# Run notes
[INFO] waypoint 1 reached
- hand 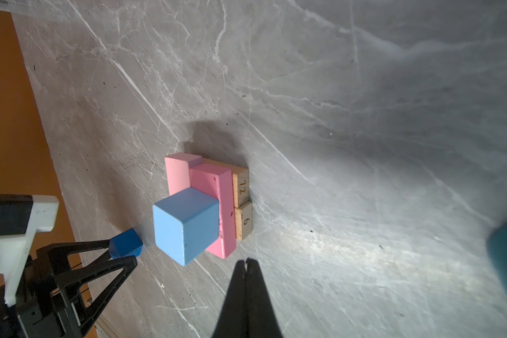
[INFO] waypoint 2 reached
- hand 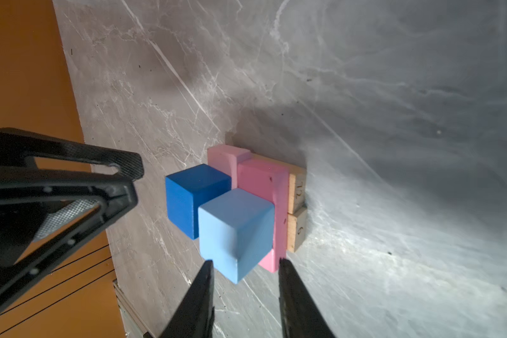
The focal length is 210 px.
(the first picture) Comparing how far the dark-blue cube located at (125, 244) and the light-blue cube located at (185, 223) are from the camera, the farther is the dark-blue cube.
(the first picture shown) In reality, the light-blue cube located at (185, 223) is 4.7 centimeters wide.
